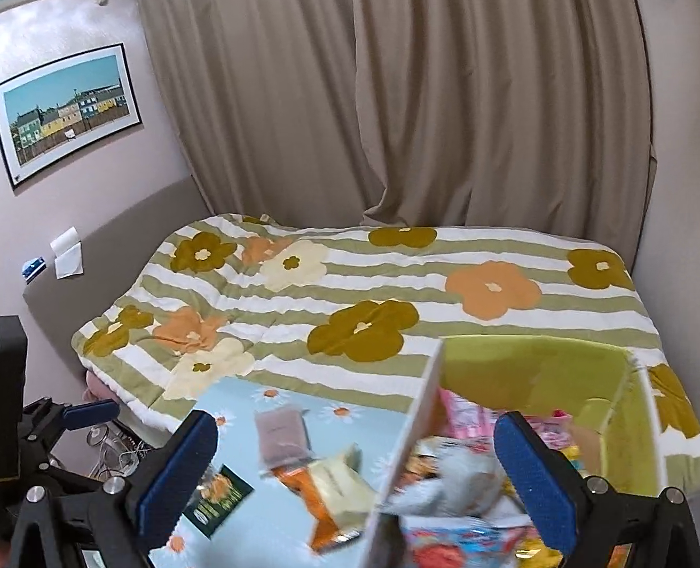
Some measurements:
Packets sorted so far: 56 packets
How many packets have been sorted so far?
56 packets.
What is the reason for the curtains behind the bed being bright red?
They are not red; they are brownish-grey.
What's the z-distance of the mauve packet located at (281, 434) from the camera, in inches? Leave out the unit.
15.7
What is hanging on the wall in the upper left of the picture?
It is a framed picture of a row of colourful buildings.
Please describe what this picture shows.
A two-fingered gripper is positioned over a surface with several packets and an open box of packaged items, with a flower-patterned bed and long curtains in the background.
